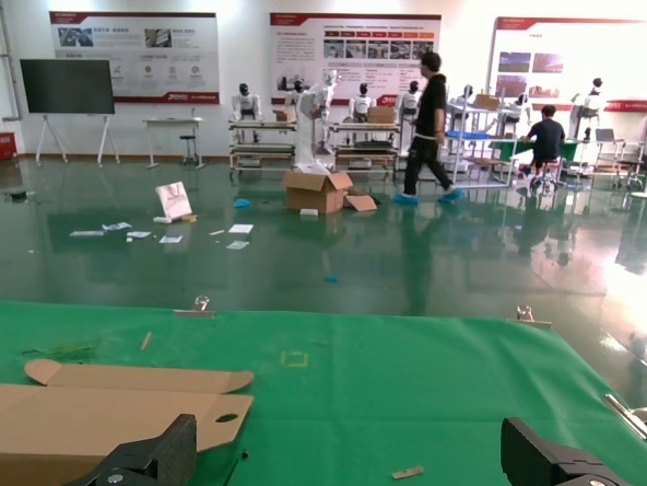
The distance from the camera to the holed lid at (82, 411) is 48.3 centimetres.
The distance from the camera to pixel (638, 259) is 389.1 centimetres.
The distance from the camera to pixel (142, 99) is 708.8 centimetres.
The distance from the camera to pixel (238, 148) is 696.2 centimetres.
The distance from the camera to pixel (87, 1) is 665.2 centimetres.
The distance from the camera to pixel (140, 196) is 539.6 centimetres.
